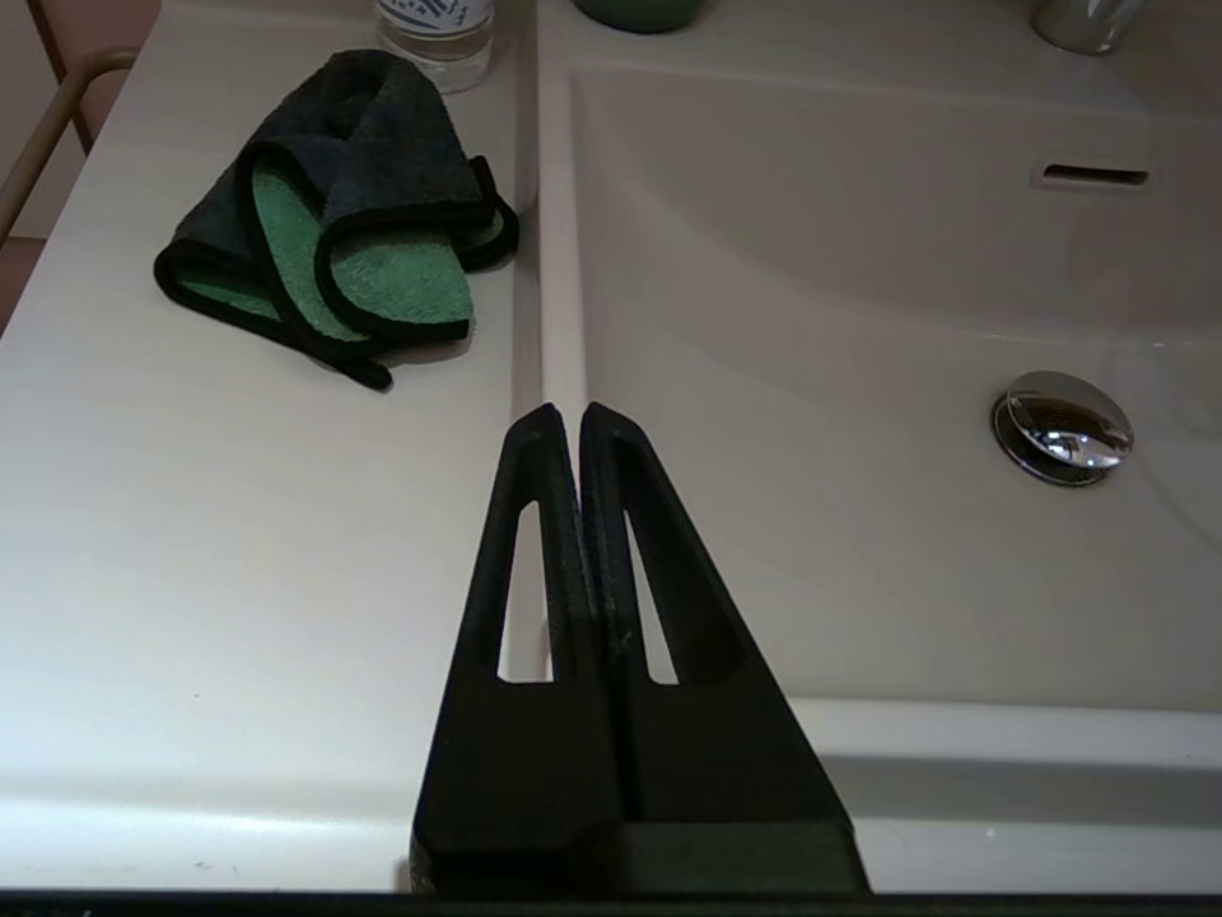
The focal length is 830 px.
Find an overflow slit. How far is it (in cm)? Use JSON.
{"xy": [1088, 175], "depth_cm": 44.3}
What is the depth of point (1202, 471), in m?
0.428
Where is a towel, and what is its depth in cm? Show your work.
Position in the image: (346, 218)
Opposite edges: (246, 144), (472, 331)
Size in pixels = √((472 − 246)² + (331 − 144)²) = 293 px
Physical size ≈ 13.0 cm
Distance from the camera = focal length × physical size / size in pixels = 830 × 13.0 / 293 = 36.8 cm
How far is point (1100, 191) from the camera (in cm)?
44.6
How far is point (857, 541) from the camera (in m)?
0.385
